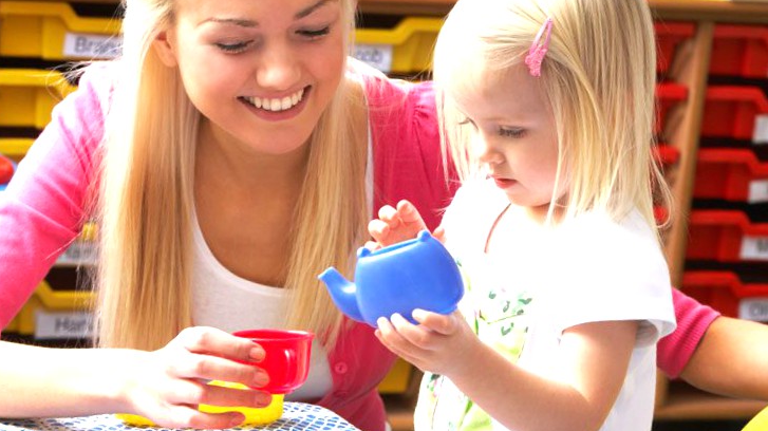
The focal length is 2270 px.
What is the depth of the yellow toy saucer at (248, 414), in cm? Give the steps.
Edge pixels: (115, 415), (282, 413)
True span ≈ 13.2 cm
Apparent span = sqrt((282 - 115)^2 + (415 - 413)^2) = 167 px
Distance = focal length * true span / apparent span = 2270 * 13.2 / 167 = 179.4 cm
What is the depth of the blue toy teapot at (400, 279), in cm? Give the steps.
Edge pixels: (331, 300), (458, 266)
True span ≈ 8.7 cm
Apparent span = sqrt((458 - 331)^2 + (300 - 266)^2) = 131 px
Distance = focal length * true span / apparent span = 2270 * 8.7 / 131 = 150.8 cm
